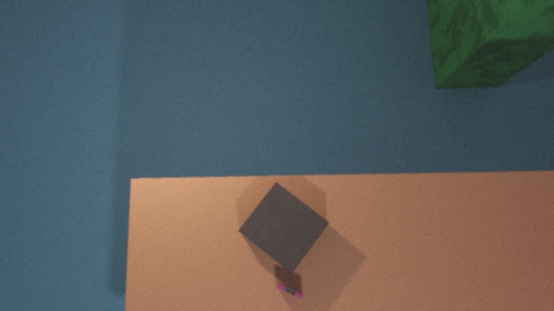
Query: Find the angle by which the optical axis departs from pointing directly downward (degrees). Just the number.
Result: 11
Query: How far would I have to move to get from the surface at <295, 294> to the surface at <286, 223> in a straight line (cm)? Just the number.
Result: 14
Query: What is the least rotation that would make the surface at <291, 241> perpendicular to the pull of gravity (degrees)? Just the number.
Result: 0
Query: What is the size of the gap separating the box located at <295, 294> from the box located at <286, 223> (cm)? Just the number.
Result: 3
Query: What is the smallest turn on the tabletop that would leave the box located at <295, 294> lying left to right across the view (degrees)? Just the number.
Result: 23
